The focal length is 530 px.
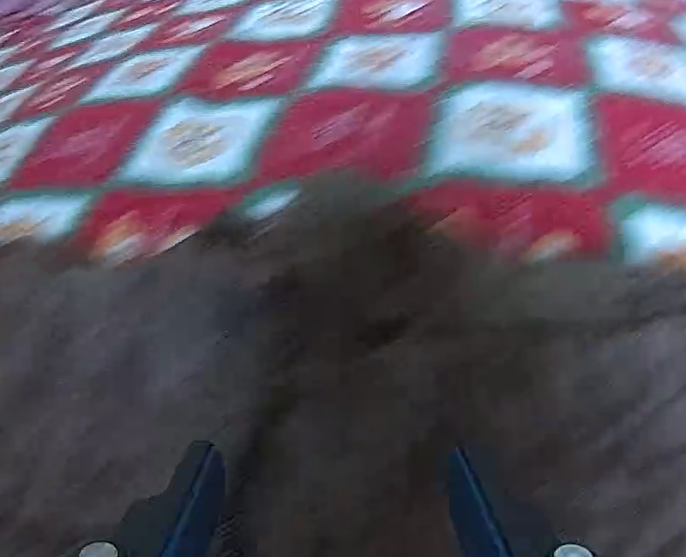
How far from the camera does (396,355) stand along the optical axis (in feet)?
0.61

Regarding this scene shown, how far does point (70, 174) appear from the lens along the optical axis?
0.33 meters

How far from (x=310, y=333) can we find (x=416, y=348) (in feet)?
0.13

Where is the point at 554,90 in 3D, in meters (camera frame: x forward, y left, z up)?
(0.293, -0.130, 0.118)

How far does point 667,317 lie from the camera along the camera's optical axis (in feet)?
0.54

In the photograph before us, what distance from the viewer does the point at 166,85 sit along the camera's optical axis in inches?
15.00

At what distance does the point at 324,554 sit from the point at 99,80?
43.0cm

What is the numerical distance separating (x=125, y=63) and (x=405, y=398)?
0.41 metres

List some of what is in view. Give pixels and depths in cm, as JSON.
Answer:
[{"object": "sweater", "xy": [369, 379], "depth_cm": 18.1}]

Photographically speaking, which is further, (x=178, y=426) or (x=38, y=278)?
(x=38, y=278)

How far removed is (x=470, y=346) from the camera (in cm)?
18.3

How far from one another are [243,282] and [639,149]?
0.22 metres

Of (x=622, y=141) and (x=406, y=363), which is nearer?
(x=406, y=363)

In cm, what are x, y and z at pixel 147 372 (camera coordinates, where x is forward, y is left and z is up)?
(20.1, 7.9, -3.7)

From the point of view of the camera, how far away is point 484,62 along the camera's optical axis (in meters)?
0.33

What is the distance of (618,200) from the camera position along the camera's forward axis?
0.23 m

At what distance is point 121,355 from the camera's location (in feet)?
0.69

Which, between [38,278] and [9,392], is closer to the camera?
[9,392]
